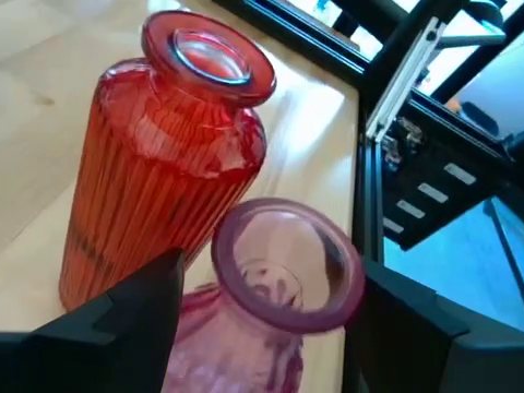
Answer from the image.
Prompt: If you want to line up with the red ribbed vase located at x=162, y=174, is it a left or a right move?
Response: left

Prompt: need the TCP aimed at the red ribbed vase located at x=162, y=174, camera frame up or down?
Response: up

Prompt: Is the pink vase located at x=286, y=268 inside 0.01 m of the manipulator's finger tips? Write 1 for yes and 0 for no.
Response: 0

